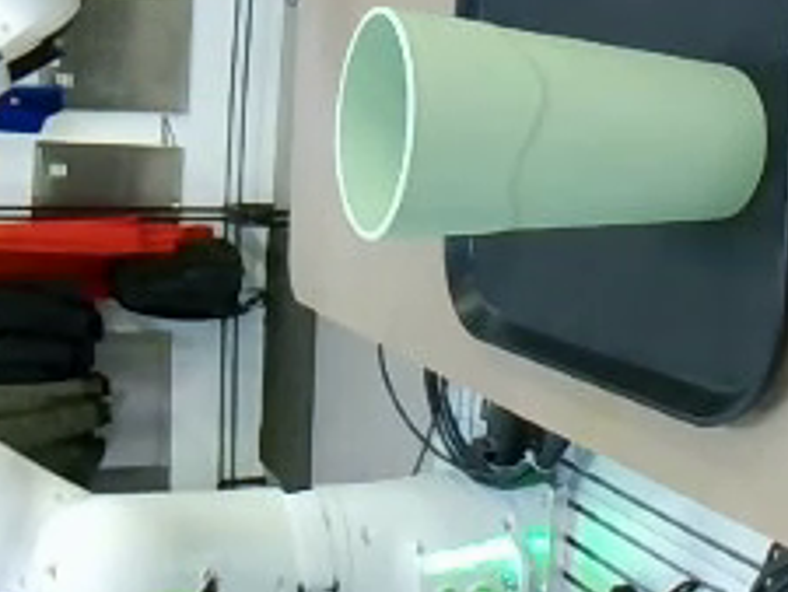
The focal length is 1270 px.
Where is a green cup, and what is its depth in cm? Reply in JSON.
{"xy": [478, 127], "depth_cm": 44.2}
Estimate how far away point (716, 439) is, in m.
0.541
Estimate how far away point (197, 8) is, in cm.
419.5
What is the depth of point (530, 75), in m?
0.456
